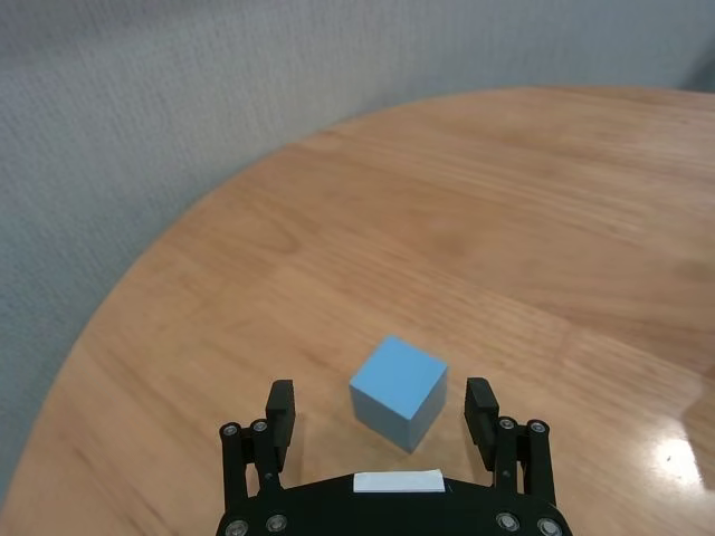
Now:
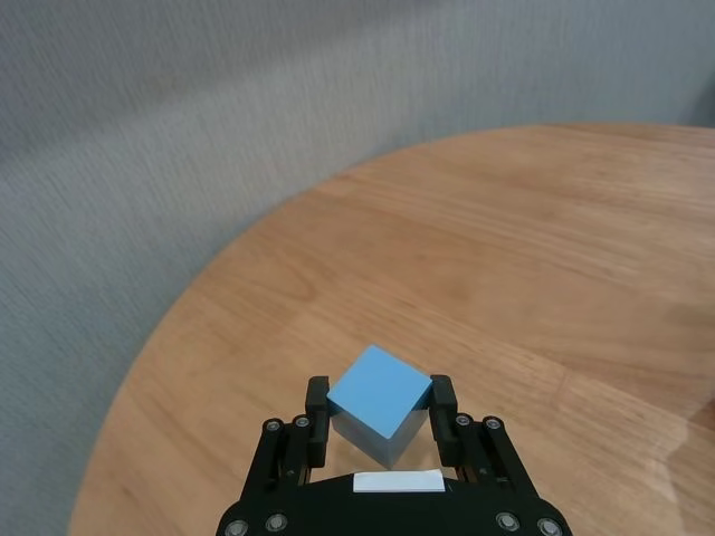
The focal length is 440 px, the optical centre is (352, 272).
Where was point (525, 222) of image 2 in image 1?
[523, 179]
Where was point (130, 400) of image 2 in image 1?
[87, 355]
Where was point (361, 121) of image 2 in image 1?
[349, 72]
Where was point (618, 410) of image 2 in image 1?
[627, 365]
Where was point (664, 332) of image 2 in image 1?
[672, 287]
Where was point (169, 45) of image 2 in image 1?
out of view
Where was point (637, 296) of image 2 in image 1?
[643, 252]
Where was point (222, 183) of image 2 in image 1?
[197, 129]
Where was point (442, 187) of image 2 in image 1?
[435, 143]
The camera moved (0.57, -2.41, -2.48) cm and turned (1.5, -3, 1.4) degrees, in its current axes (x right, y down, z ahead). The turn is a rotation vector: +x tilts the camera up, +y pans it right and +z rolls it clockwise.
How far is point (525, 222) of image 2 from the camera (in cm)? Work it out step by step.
In image 1: (523, 179)
Lens distortion: small
Corrected for the turn = (523, 179) rotated by (-1.5, 3, -1.4) degrees = (547, 185)
Disparity in y = 185 − 222 = -37 px
Pixels from centre = 185 − 272 = -87 px
Depth = (focal length × move down − pixels from centre × move ahead) ÷ disparity = (440 × (-2.41) − (-87) × (-2.48)) ÷ (-37) = (-1060.4 − 215.76) ÷ (-37) = -1276.16 ÷ (-37) = 34.5 cm
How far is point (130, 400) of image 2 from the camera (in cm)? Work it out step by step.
In image 1: (87, 355)
Lens distortion: small
Corrected for the turn = (87, 355) rotated by (-1.5, 3, -1.4) degrees = (118, 370)
Disparity in y = 370 − 400 = -30 px
Pixels from centre = 370 − 272 = 98 px
Depth = (focal length × move down − pixels from centre × move ahead) ÷ disparity = (440 × (-2.41) − 98 × (-2.48)) ÷ (-30) = (-1060.4 − (-243.04)) ÷ (-30) = -817.36 ÷ (-30) = 27.2 cm
